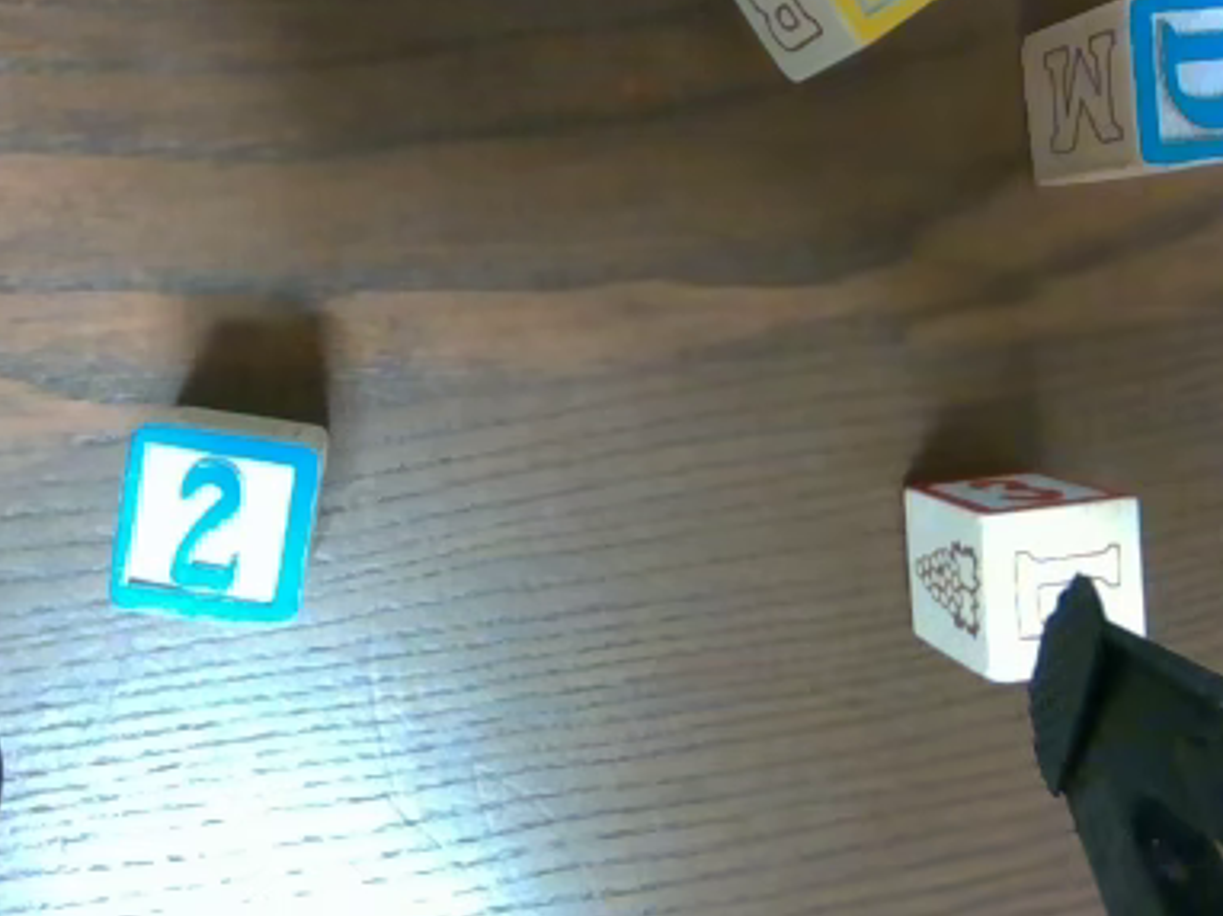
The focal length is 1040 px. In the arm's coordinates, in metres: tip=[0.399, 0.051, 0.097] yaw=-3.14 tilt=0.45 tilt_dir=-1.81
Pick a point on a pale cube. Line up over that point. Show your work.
Pale cube: at (1016, 568)
Spot straight below the gripper: (430, 548)
Offset right in the image ≈ 0.100 m
Offset up in the image ≈ 0.001 m
Image right, in the arm's axes = (cos(yaw), sin(yaw)) = (cos(-3.14), sin(-3.14)) = (-1.000, -0.002)
Image up, in the arm's axes = (-sin(yaw), cos(yaw)) = (0.002, -1.000)
Move = offset right × image right + offset up × image up = 0.100 × (-1.000, -0.002) + 0.001 × (0.002, -1.000) = (-0.100, -0.001) m
Goal = tip + move = (0.399, 0.051) + (-0.100, -0.001) = (0.299, 0.050) m
Length of the move = √((-0.100)² + (-0.001)²) = 0.100 m
Lined up before moving (within 0.02 m)? 0.100 ≥ 0.02, so no
